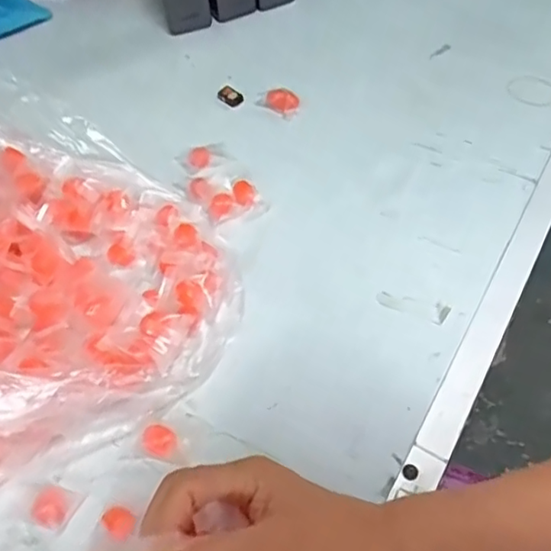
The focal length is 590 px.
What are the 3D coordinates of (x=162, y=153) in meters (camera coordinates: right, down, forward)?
(-0.116, -0.125, 0.606)

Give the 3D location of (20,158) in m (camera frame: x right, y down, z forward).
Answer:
(-0.211, -0.097, 0.487)

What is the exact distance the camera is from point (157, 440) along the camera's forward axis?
394mm

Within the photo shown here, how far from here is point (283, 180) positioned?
1.846ft

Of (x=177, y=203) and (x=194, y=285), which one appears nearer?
(x=194, y=285)

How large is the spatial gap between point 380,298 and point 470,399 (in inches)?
4.14

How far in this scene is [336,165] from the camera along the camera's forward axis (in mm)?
577

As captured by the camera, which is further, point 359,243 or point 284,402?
point 359,243

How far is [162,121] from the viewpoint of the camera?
0.632 metres

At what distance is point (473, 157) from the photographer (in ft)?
1.873

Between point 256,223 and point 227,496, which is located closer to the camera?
point 227,496

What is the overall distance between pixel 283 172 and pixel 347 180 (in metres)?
0.062

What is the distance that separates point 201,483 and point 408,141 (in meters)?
0.417

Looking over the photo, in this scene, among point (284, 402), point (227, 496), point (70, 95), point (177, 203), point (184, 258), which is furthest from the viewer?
point (70, 95)

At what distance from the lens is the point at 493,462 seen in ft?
3.404

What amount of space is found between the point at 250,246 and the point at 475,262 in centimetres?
18.9

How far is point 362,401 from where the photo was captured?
0.422m

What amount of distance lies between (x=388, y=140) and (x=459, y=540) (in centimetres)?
39.9

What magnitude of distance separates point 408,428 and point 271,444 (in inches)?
3.74

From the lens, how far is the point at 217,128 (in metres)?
0.611

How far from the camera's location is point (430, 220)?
51.6 cm

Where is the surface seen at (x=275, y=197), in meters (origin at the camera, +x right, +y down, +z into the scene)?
(0.000, -0.073, 0.548)

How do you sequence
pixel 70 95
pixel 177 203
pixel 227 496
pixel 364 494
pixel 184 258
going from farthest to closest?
1. pixel 70 95
2. pixel 177 203
3. pixel 184 258
4. pixel 364 494
5. pixel 227 496
